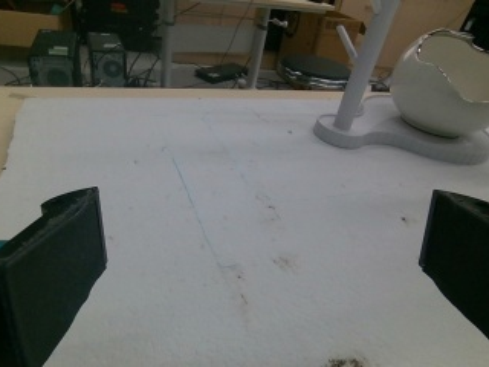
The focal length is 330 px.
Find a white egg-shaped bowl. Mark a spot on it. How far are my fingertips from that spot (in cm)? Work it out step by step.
Where the fingertips would meet: pixel (257, 205), depth ~ 11.4 cm
White egg-shaped bowl: pixel (453, 87), depth ~ 35.1 cm
Ahead = object depth - fingertip depth = 35.1 - 11.4 = 23.7 cm
Right of the fingertips ~ 22.9 cm
Down from the fingertips ~ -10.9 cm
Distance = sqrt(ahead**2 + right**2 + down**2) = sqrt(23.7**2 + 22.9**2 + (-10.9)**2) = 34.7 cm
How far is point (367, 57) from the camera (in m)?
0.327
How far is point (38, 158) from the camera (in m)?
0.271
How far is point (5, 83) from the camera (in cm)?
185.3
